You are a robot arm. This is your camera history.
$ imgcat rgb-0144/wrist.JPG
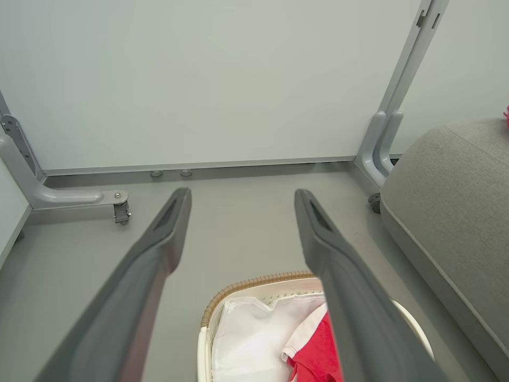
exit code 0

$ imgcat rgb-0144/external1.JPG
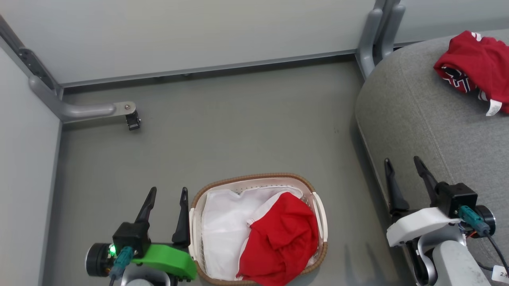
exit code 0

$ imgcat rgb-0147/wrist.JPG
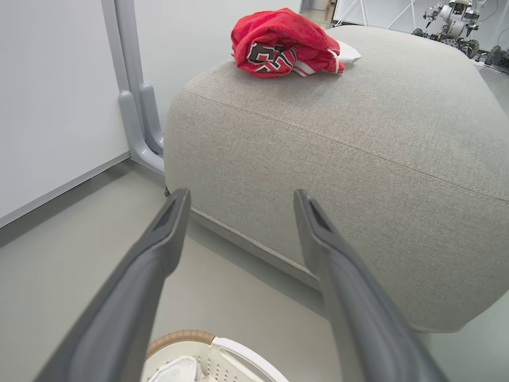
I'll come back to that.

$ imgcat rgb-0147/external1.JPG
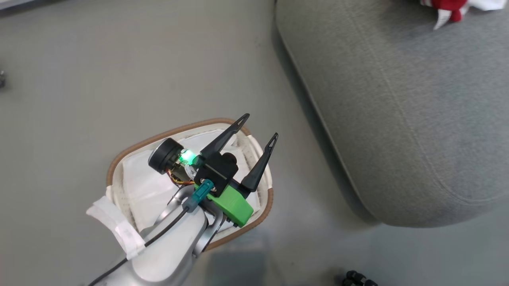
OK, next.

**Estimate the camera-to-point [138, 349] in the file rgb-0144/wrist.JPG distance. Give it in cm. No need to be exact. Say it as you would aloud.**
six centimetres

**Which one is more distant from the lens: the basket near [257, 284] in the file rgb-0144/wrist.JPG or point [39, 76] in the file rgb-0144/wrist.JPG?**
point [39, 76] in the file rgb-0144/wrist.JPG

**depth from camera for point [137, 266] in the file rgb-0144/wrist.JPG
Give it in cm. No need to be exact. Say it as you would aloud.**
seven centimetres

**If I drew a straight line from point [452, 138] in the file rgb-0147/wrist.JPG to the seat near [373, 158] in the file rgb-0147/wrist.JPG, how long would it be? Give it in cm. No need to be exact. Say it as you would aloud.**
eleven centimetres

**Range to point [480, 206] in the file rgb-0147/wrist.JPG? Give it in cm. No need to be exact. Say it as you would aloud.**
thirty centimetres

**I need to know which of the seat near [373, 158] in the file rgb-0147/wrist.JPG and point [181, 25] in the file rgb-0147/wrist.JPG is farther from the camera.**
point [181, 25] in the file rgb-0147/wrist.JPG

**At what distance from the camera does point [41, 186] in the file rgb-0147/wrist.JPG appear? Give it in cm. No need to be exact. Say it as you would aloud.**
fifty-five centimetres

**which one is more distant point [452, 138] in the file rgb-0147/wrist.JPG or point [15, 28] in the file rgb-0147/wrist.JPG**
point [15, 28] in the file rgb-0147/wrist.JPG

